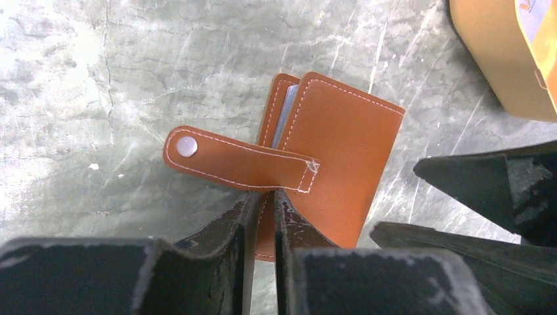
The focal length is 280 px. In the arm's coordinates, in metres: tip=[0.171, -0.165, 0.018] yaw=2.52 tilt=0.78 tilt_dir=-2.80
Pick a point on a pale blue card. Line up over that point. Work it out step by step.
Pale blue card: at (286, 115)
Going straight down, the gripper lands at: (253, 183)
Error right in the picture ≈ 0.014 m
Error up in the picture ≈ 0.039 m
Picture right, in the arm's axes = (cos(yaw), sin(yaw)) = (cos(2.52), sin(2.52)) = (-0.813, 0.582)
Picture up, in the arm's axes = (-sin(yaw), cos(yaw)) = (-0.582, -0.813)
Move = error right · picture right + error up · picture up = 0.014 · (-0.813, 0.582) + 0.039 · (-0.582, -0.813) = (-0.034, -0.024) m
Goal = tip + move = (0.171, -0.165) + (-0.034, -0.024) = (0.137, -0.189) m
Length of the move = √((-0.034)² + (-0.024)²) = 0.042 m
Lined up to begin with (within 0.02 m)? 0.042 ≥ 0.02, so no
